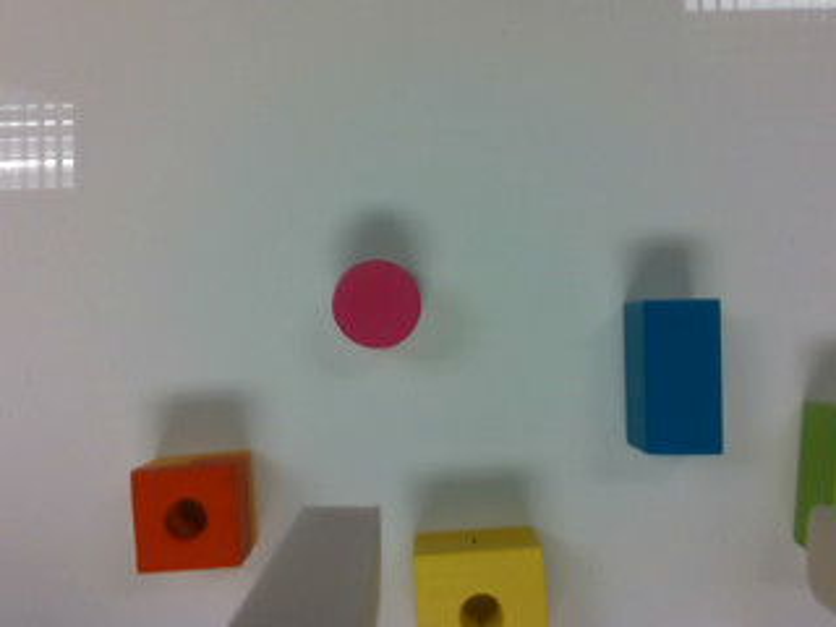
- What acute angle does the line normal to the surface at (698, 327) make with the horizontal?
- About 89 deg
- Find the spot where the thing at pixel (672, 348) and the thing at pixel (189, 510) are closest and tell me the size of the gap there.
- About 153 millimeters
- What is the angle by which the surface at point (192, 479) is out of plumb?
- About 87 deg
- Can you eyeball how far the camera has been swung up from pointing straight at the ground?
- About 1 deg
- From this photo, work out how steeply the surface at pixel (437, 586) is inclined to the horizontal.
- About 3 deg
